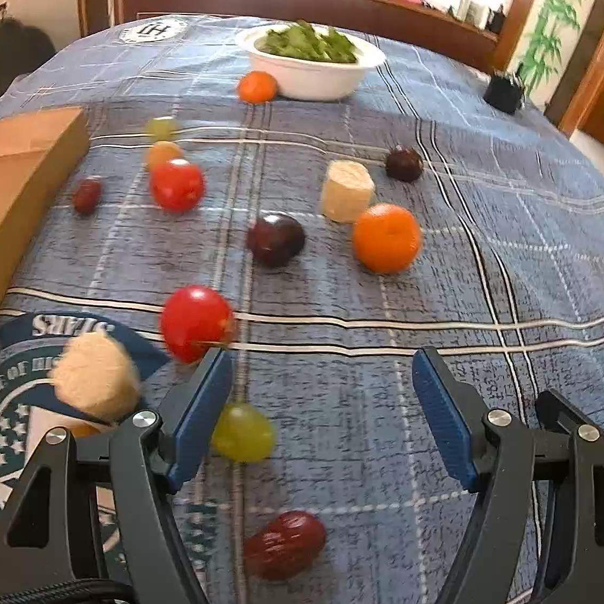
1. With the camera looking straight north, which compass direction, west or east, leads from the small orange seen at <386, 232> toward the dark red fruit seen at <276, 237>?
West
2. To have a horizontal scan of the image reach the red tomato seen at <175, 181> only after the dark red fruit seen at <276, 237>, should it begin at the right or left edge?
Right
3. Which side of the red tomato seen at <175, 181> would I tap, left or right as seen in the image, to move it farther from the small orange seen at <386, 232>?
Right
